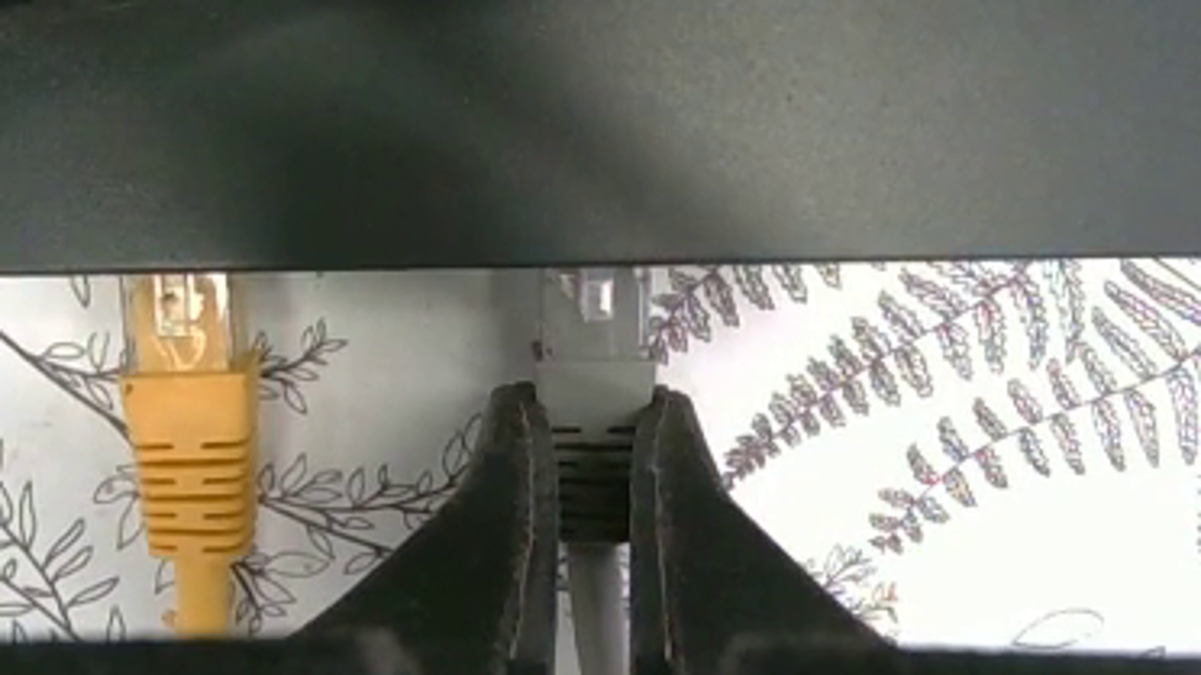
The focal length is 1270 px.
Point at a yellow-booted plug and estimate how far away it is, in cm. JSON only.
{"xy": [185, 343], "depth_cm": 13.5}
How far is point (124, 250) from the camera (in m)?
0.12
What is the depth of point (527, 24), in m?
0.12
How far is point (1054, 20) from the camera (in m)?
0.13
